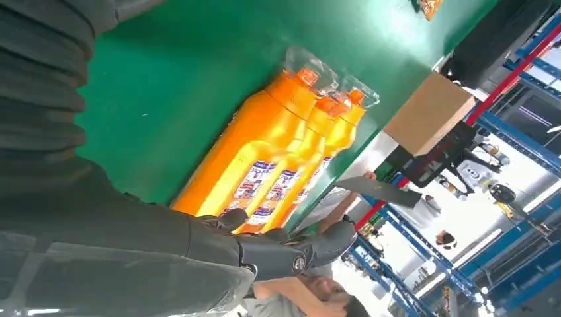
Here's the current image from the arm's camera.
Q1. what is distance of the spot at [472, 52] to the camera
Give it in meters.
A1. Somewhere near 0.744m.

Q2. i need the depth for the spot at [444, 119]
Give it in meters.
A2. Around 0.746m.

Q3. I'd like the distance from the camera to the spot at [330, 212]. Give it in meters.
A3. Depth: 1.264m.

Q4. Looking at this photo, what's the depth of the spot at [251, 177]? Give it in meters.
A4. Roughly 0.300m from the viewpoint.

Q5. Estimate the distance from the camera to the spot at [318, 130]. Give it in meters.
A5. Close to 0.356m.

